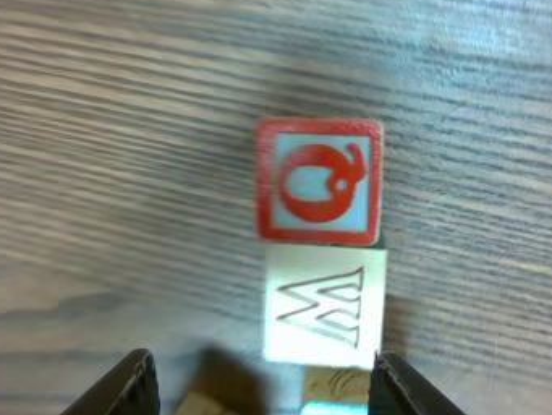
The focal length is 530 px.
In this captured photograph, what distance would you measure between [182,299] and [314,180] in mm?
67

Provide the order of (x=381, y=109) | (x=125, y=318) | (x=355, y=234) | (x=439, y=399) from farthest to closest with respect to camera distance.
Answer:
1. (x=125, y=318)
2. (x=381, y=109)
3. (x=355, y=234)
4. (x=439, y=399)

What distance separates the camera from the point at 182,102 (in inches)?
6.16

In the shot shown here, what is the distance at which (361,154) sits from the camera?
123 mm

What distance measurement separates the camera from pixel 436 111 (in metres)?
0.148

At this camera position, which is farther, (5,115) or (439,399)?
(5,115)

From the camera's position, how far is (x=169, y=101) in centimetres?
15.7

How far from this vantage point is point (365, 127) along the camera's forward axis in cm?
12.2

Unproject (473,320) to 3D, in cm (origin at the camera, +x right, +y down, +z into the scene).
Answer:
(5.8, 3.3, 15.7)

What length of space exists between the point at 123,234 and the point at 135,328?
3.1 cm

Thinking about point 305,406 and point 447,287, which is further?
point 447,287

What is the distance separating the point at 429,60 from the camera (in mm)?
146

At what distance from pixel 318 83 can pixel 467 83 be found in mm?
41

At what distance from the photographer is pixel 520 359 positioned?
15.7 centimetres

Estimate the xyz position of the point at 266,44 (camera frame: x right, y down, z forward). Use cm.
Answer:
(-0.3, -4.7, 15.1)

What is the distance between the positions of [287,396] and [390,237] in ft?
0.197

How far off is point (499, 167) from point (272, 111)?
6.6 cm

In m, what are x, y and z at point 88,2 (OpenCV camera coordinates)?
(-0.057, -0.062, 0.155)

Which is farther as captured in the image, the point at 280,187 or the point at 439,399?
the point at 280,187

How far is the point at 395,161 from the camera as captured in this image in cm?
15.2

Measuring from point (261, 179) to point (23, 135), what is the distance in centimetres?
8.7

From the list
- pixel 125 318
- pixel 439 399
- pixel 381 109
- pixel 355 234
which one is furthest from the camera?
pixel 125 318

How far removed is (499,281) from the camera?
154 millimetres
